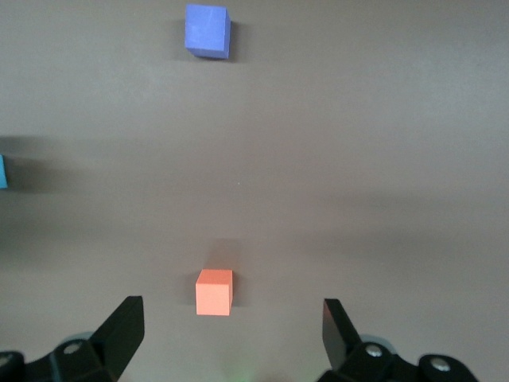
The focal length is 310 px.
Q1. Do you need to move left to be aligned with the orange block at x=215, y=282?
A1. Yes

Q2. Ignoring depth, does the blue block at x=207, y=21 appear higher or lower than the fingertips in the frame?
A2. In the frame, the blue block at x=207, y=21 appears higher than the fingertips.

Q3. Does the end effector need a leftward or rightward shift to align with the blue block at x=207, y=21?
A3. Left, judging by the image.

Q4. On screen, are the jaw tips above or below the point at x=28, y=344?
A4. In the camera image, the jaw tips are above the point at x=28, y=344.

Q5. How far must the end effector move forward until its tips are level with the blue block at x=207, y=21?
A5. Around 32.1 centimetres to go.

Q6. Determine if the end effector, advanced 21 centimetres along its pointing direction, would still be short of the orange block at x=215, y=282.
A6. Yes

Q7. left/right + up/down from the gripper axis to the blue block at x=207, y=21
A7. It's 5.8 centimetres left and 27.6 centimetres up in the gripper's frame.

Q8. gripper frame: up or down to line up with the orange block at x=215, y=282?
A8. Shift down.

